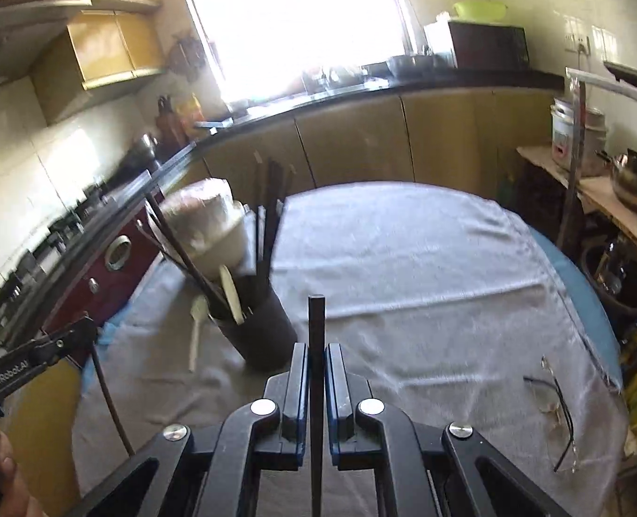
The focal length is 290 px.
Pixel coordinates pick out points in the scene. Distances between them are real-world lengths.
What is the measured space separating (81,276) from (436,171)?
1.29m

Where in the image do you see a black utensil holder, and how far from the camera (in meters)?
(261, 334), 0.301 meters

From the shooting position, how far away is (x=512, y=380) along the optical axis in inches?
9.29

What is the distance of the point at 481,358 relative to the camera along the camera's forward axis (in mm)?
270

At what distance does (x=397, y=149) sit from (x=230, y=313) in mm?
1013

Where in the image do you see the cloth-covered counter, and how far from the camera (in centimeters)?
(425, 274), 39.4 centimeters

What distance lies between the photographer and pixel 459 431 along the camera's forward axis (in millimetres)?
62

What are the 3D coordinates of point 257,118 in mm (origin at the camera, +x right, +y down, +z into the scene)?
(-238, -560, 1031)

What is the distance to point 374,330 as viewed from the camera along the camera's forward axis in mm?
346

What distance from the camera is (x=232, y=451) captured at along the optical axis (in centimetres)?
5.7

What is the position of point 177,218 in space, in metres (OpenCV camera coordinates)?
(-0.239, -0.071, 0.445)

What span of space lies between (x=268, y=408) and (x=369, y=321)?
11.72 inches

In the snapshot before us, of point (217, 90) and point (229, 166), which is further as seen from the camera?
point (217, 90)

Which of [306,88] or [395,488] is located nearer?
[395,488]

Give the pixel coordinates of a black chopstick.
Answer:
(316, 367)

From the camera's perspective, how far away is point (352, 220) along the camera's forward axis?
0.56 metres

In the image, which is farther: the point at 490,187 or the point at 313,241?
the point at 490,187

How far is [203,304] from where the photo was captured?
46.2 cm

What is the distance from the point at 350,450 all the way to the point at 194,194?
50.9cm

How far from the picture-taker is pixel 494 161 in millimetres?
1057
